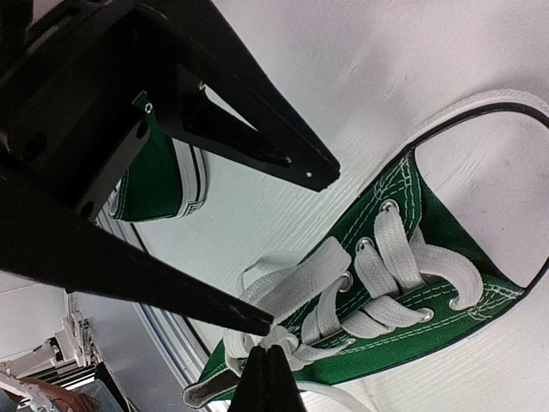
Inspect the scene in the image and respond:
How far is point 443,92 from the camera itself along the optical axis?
11.8cm

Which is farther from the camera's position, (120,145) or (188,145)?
(188,145)

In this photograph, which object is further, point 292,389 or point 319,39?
point 319,39

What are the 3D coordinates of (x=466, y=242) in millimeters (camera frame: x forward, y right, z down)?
(87, 69, 13)

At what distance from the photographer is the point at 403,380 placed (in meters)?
0.149

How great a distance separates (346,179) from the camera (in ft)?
0.525

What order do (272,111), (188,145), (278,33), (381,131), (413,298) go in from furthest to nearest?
(188,145)
(278,33)
(381,131)
(413,298)
(272,111)

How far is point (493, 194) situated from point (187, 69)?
0.107m

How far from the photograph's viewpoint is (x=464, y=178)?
0.085 m

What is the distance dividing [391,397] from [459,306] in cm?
11.4

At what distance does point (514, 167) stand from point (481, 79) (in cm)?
5.9

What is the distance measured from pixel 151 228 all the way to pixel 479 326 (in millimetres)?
315

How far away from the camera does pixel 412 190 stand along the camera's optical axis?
0.317 ft

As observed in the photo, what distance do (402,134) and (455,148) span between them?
5.1 centimetres

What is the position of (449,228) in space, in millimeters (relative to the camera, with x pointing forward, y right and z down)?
(90, 63, 8)

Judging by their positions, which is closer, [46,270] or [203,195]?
[46,270]

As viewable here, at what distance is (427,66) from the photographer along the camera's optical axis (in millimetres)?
120

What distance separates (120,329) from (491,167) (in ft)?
1.788

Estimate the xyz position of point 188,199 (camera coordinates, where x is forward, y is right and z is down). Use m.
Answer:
(0.227, -0.063, -0.005)

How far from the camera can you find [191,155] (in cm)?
22.6

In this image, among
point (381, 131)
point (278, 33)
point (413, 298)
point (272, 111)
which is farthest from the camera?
point (278, 33)

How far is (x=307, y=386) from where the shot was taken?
15.1cm

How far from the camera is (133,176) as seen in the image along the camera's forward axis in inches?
7.98
